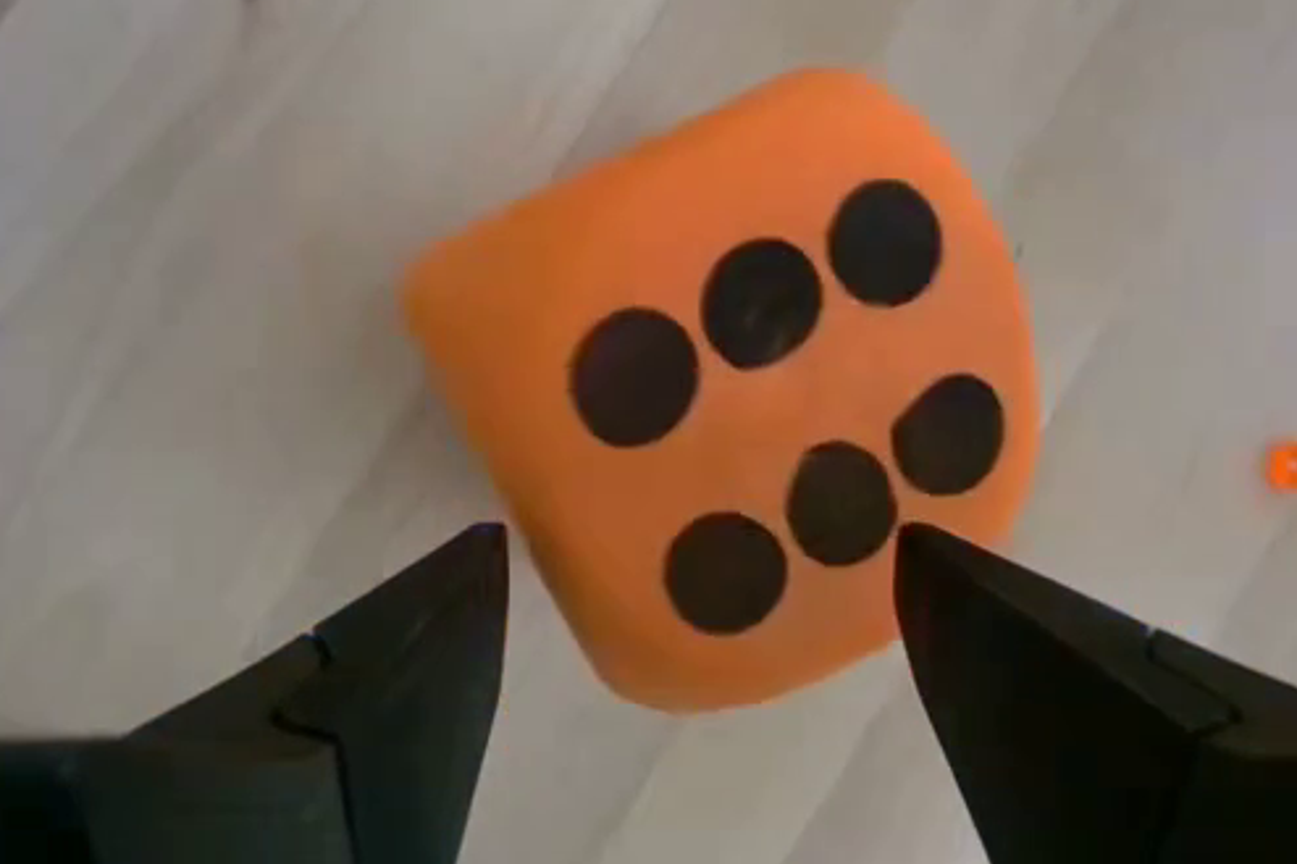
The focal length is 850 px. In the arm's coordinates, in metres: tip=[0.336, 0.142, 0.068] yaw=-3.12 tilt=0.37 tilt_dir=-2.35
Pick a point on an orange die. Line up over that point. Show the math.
Orange die: at (736, 492)
Going straight down, the gripper lands at: (708, 555)
Error right in the image ≈ 0.003 m
Error up in the image ≈ 0.008 m
Image right, in the arm's axes = (cos(yaw), sin(yaw)) = (cos(-3.12), sin(-3.12)) = (-1.000, -0.022)
Image up, in the arm's axes = (-sin(yaw), cos(yaw)) = (0.022, -1.000)
Move = error right × image right + error up × image up = 0.003 × (-1.000, -0.022) + 0.008 × (0.022, -1.000) = (-0.003, -0.008) m
Goal = tip + move = (0.336, 0.142) + (-0.003, -0.008) = (0.333, 0.134) m
Distance to move = √((-0.003)² + (-0.008)²) = 0.009 m
Lined up before the move (within 0.02 m)? 0.009 < 0.02, so yes
